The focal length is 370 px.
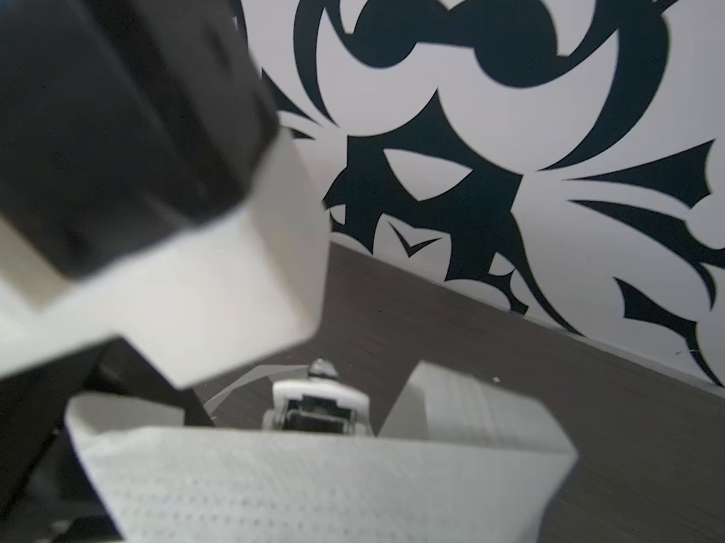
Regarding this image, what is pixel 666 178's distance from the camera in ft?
1.278

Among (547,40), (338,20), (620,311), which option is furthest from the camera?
(620,311)

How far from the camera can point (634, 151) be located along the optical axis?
389 mm

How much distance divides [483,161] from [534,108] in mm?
73

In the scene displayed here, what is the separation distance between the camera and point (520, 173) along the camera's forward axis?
0.448m

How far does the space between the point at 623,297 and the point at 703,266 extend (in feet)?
0.247

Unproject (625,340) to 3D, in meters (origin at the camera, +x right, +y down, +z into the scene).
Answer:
(0.325, 0.082, 0.502)

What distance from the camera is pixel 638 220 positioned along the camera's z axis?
1.390 ft

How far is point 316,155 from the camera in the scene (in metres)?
0.565

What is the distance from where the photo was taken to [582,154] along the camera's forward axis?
1.338 feet

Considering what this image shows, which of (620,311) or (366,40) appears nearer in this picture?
(366,40)

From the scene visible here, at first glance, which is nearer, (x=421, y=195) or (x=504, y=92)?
(x=504, y=92)

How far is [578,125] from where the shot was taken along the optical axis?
39.4cm

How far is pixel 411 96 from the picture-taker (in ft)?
1.476

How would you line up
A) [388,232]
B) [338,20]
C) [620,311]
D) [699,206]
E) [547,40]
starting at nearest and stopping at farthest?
1. [547,40]
2. [699,206]
3. [338,20]
4. [620,311]
5. [388,232]

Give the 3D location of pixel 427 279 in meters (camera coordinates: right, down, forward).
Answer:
(0.094, 0.013, 0.577)

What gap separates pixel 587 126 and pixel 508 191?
0.097m

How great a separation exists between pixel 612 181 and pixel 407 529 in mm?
448

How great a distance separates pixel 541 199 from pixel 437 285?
0.177 metres

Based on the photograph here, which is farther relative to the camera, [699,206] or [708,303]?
[708,303]

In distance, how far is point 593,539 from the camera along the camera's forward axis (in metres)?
0.362

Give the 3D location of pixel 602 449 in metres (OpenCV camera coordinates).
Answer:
(0.250, 0.176, 0.417)

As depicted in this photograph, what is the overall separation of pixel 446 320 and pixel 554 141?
0.775 ft
